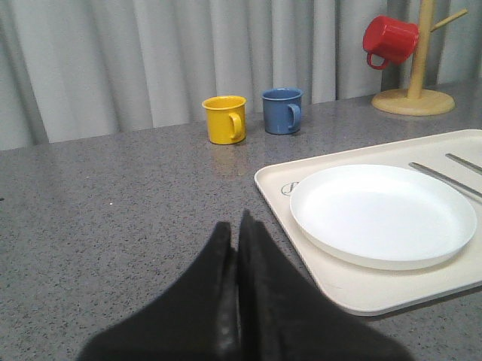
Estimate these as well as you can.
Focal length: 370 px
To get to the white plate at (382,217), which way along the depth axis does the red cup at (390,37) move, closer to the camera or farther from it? closer
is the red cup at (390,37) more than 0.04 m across yep
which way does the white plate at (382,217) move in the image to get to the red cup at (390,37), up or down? up
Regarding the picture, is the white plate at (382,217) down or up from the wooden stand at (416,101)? down
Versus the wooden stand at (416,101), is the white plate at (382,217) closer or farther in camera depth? closer
